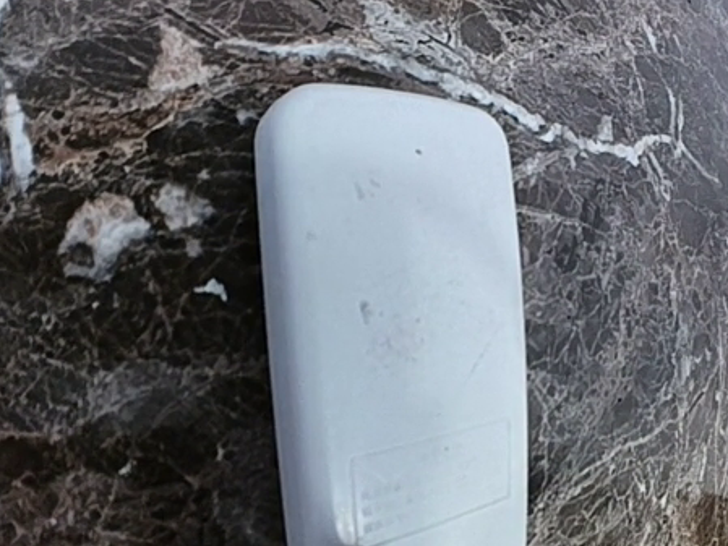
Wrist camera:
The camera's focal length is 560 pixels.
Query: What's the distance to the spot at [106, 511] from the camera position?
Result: It's 8.3 centimeters away.
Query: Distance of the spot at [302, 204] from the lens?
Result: The camera is 8.9 centimeters from the spot at [302, 204].
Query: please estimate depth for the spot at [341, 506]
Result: 8.8 centimeters or so.
